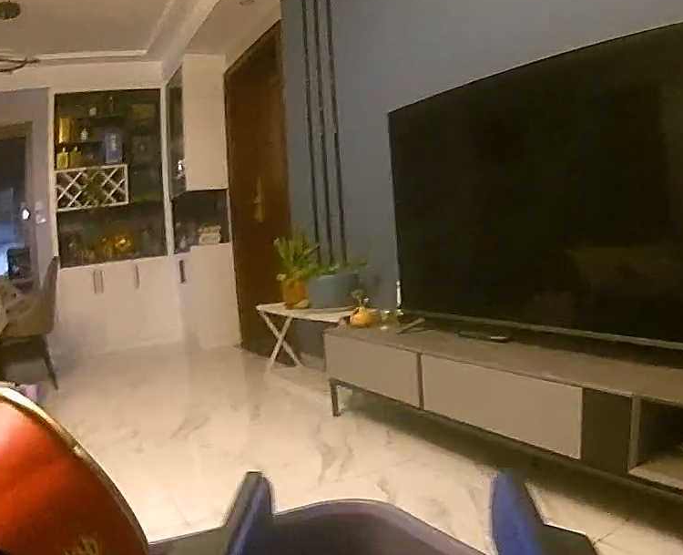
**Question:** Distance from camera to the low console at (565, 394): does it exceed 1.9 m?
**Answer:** no

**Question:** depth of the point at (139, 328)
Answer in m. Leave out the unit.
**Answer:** 4.68

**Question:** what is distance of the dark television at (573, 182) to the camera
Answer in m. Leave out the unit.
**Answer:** 1.49

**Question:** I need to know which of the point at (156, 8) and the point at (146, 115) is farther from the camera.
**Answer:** point at (146, 115)

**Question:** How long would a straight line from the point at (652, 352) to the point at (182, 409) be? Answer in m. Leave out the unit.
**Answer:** 2.18

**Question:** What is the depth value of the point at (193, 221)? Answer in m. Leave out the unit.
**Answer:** 4.58

